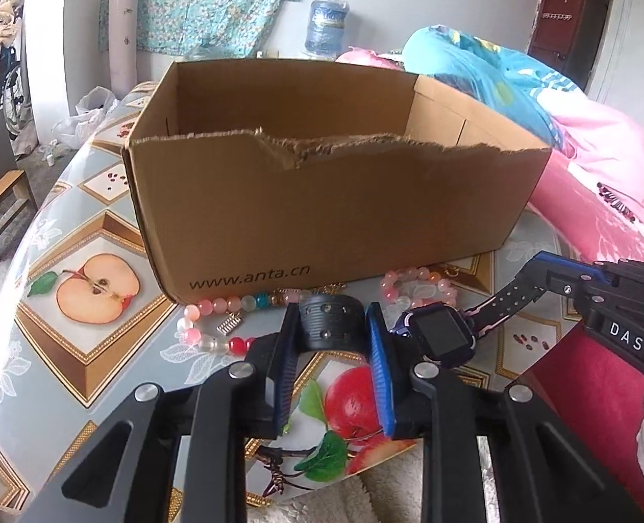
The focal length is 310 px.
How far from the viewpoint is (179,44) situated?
154.4cm

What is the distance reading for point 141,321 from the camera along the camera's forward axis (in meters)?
0.17

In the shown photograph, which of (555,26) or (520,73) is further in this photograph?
(555,26)

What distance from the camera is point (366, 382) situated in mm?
171

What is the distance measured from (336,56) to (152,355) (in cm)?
213.2

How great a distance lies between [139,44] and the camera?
143.5cm

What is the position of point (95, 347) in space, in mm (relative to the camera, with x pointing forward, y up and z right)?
(153, -56, -141)

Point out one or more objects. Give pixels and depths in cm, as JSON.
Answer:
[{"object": "smartwatch", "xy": [440, 332], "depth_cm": 17.5}, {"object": "cardboard box", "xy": [332, 211], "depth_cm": 16.9}]

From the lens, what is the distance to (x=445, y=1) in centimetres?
166.9

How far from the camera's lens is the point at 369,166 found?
0.15 metres

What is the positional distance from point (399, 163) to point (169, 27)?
7.191 ft

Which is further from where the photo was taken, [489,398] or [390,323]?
[390,323]

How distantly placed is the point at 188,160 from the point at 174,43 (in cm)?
217.3

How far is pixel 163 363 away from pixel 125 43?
206.4cm

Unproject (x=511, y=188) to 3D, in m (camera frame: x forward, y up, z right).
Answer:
(0.211, 0.056, 0.150)

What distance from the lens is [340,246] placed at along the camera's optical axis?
0.19 metres

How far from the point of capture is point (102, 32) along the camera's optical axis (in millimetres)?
1210

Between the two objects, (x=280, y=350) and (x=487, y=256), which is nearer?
(x=280, y=350)
